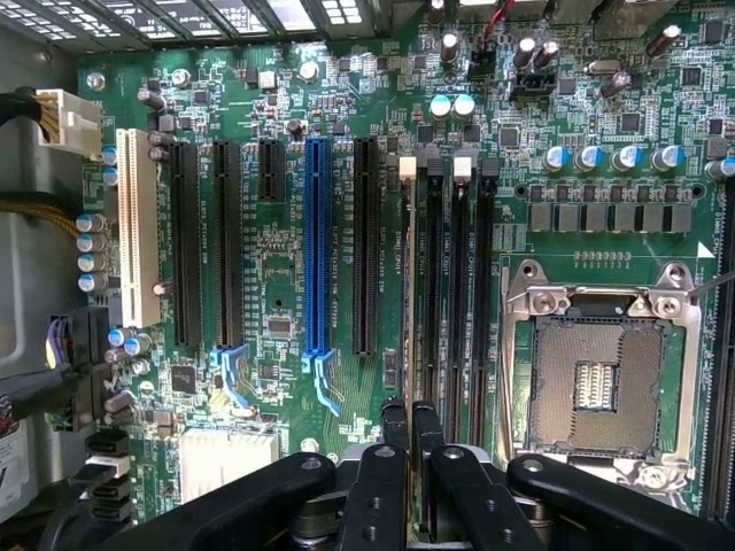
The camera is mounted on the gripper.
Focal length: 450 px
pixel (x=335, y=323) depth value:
199 mm
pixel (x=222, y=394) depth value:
210 mm
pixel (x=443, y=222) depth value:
187 mm
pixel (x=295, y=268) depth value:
200 mm
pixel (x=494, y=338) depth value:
188 mm
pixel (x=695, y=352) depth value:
178 mm
